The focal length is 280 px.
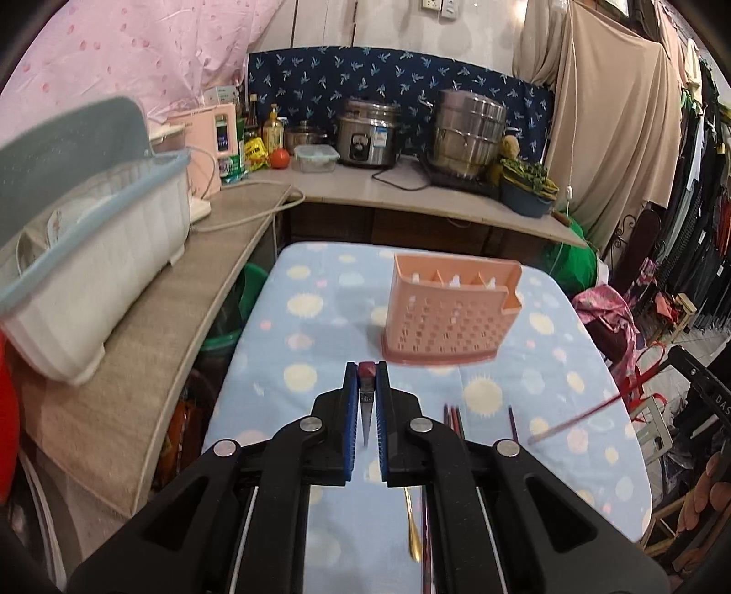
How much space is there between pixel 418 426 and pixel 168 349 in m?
0.338

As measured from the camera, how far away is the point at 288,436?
70 millimetres

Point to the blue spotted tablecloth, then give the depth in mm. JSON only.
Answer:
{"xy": [320, 320], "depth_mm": 443}

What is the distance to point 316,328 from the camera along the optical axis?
429mm

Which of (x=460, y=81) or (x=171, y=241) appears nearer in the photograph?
(x=171, y=241)

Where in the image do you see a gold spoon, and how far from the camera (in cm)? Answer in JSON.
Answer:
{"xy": [414, 530], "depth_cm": 21.9}

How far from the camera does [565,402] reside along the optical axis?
1.127ft

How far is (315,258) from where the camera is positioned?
577mm

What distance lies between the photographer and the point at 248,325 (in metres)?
0.422

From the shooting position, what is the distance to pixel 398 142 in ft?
3.188

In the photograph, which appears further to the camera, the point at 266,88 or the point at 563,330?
the point at 266,88

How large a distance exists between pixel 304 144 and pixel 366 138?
11.49 inches

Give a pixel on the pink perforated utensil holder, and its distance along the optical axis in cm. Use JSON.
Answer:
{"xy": [450, 315], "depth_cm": 33.4}

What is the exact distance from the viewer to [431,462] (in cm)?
6.2

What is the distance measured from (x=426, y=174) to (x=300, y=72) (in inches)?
28.86

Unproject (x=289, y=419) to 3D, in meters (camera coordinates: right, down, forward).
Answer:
(-0.094, 0.150, 0.312)

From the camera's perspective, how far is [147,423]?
0.207 m

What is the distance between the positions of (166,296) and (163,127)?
1.247ft

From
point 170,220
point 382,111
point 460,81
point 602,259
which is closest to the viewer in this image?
point 170,220

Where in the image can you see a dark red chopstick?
[367,370]

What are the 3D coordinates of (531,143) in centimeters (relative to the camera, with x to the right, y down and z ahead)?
(76.4, -70.9, 99.5)
